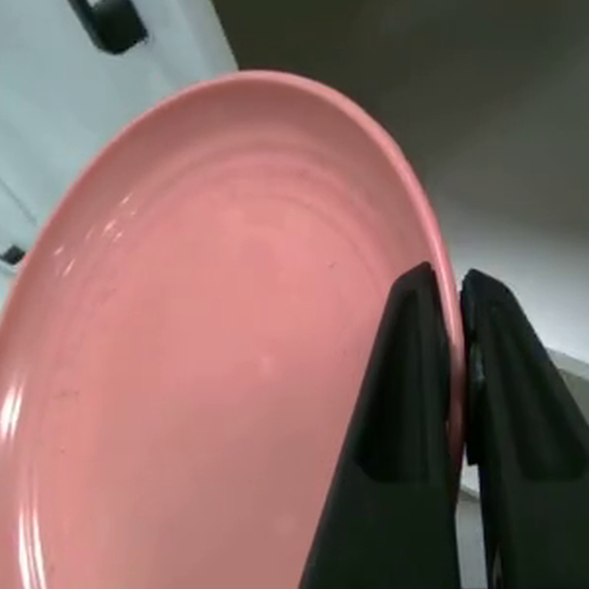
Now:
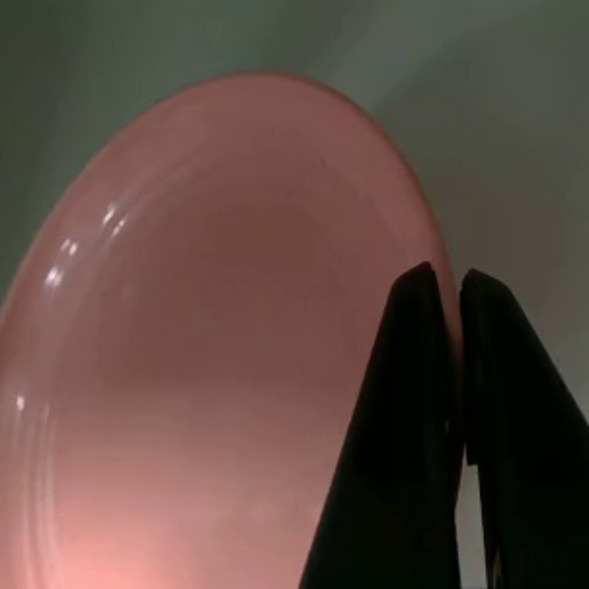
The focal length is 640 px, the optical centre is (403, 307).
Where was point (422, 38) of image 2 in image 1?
out of view
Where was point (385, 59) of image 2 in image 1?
out of view
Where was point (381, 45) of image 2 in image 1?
out of view
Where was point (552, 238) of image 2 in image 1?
out of view
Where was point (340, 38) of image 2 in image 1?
out of view
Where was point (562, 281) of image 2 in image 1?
out of view
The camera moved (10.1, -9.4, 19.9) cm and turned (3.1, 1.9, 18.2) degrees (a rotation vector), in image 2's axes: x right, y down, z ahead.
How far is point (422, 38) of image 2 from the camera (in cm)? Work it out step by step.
In image 1: out of view, so can't triangulate
Depth by eye ≈ 29.2 cm
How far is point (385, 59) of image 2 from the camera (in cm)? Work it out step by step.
In image 1: out of view, so can't triangulate
Depth by eye ≈ 29.3 cm
